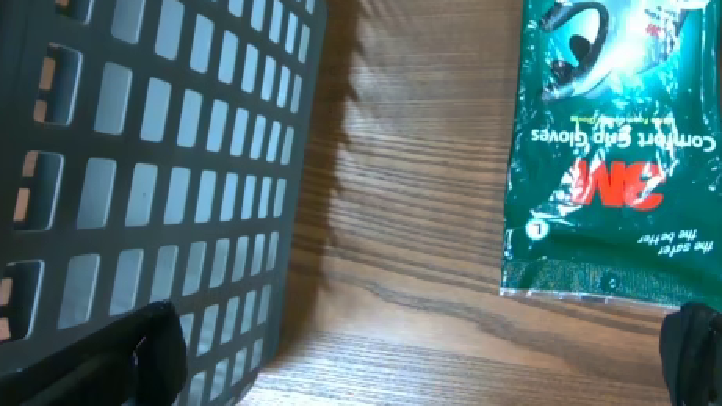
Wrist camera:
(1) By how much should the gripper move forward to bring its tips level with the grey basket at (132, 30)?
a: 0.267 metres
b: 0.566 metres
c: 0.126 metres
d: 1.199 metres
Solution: c
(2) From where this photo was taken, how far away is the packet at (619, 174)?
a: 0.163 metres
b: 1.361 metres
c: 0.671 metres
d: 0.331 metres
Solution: d
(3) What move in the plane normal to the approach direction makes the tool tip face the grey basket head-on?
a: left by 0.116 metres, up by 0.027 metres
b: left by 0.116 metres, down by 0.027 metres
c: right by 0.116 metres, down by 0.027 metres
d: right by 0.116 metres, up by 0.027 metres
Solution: a
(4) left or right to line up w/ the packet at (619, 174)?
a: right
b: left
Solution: a
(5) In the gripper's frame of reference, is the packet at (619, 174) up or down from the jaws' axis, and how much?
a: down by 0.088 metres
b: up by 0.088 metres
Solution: a
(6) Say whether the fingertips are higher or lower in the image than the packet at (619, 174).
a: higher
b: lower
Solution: b
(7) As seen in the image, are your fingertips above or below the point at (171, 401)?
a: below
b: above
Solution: b
